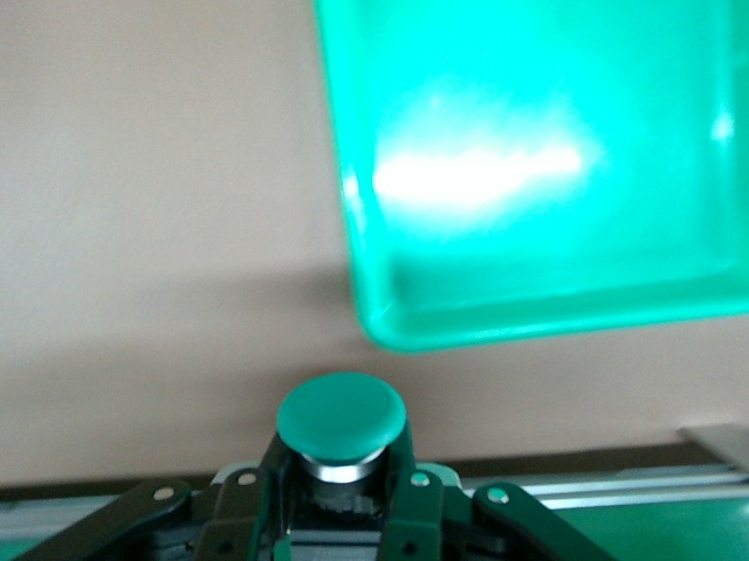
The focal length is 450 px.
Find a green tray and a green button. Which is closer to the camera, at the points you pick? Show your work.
Green tray: at (544, 152), depth ~ 27.6 cm
Green button: at (344, 415), depth ~ 13.4 cm
Comparison: 13.4 < 27.6
Answer: green button
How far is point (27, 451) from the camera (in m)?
0.319
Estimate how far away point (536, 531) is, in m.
0.096
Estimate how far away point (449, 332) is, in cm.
27.2
